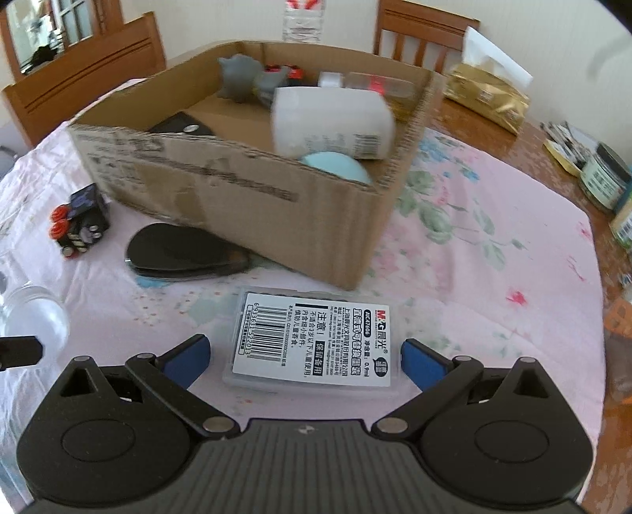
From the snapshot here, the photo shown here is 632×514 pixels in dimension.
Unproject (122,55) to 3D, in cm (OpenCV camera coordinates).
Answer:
(-40.3, -47.2, 41.8)

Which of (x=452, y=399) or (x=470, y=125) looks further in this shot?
(x=470, y=125)

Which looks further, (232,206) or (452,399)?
(232,206)

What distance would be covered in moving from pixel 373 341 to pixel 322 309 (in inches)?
1.31

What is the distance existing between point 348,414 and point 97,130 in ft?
0.751

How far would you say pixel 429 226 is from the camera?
0.200 metres

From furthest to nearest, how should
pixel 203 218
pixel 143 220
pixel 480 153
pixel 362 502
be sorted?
pixel 480 153 > pixel 143 220 > pixel 203 218 > pixel 362 502

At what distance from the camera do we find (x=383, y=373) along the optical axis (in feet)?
0.466

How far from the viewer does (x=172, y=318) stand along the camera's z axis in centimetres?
15.7

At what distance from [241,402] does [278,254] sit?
0.081 meters

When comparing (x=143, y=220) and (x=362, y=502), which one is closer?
(x=362, y=502)

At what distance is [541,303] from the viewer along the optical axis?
0.165 m

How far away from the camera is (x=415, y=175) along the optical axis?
232 millimetres

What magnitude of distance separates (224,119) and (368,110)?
156mm

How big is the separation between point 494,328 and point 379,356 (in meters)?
0.081

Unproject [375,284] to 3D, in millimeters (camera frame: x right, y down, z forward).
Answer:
(41, 8, 171)

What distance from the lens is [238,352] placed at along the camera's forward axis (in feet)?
0.484

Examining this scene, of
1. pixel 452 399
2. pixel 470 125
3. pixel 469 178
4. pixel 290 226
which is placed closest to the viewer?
pixel 452 399

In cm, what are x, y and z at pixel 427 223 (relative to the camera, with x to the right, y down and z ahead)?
(8.9, -3.5, 20.1)

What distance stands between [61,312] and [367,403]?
20.7 cm

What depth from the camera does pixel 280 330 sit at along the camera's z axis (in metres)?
0.154

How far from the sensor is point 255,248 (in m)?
0.166

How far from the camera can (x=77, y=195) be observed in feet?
0.589
